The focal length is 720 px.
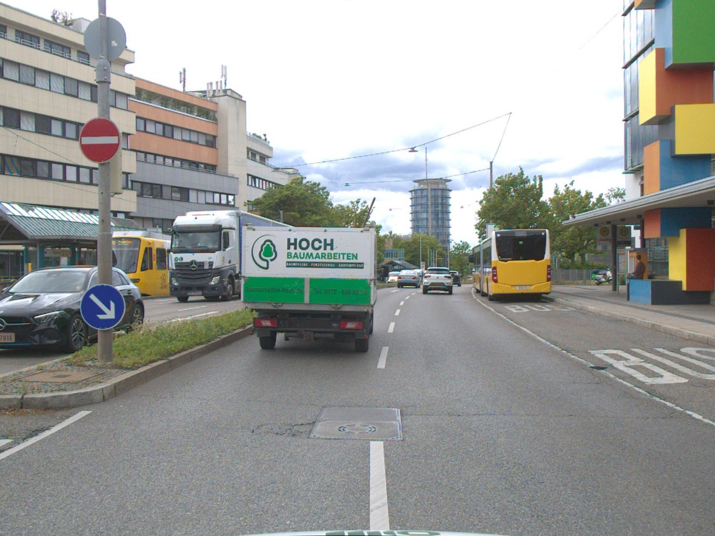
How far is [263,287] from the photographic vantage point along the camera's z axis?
11.2 metres

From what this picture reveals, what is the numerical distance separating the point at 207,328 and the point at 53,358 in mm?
3017

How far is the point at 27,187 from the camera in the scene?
61.7 metres

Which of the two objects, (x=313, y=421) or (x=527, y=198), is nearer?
(x=313, y=421)

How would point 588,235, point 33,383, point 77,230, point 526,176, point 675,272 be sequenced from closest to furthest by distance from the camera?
point 33,383
point 675,272
point 77,230
point 526,176
point 588,235

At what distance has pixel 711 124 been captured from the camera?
2454 centimetres

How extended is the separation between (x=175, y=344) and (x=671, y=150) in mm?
20032

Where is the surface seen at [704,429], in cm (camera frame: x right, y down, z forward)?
(339, 150, 712)

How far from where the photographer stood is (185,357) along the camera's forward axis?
1091cm

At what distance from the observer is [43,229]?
1539 inches

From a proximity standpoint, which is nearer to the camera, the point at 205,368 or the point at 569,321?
the point at 205,368

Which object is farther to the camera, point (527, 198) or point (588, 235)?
point (588, 235)

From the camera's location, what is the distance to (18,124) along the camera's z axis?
61.5 meters

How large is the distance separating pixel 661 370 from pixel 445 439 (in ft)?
19.5

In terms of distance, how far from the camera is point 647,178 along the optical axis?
26.6 meters

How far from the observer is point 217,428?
22.4ft

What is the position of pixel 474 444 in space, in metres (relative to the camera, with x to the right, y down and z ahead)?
(1.03, 1.48, 6.37)

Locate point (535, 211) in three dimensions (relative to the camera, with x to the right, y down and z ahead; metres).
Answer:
(12.19, -3.72, 49.65)

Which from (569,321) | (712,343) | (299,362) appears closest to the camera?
(299,362)

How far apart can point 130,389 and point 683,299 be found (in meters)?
21.4

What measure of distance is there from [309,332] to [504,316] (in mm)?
12740

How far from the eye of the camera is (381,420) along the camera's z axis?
7355 millimetres

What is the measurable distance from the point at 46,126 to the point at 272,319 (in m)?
59.7
